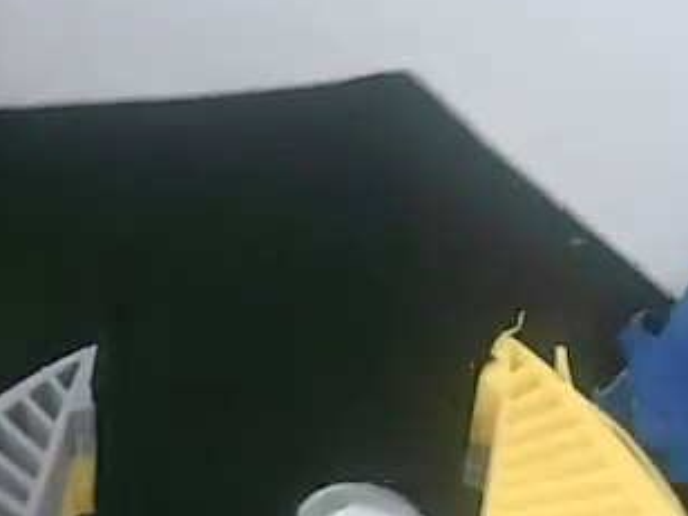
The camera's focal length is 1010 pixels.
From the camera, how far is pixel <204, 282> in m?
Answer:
0.490
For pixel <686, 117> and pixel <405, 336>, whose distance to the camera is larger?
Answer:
pixel <686, 117>
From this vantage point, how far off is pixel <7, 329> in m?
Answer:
0.422
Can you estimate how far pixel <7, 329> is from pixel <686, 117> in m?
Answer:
0.443
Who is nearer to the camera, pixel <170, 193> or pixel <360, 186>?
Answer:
pixel <170, 193>
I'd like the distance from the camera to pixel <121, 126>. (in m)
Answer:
0.564
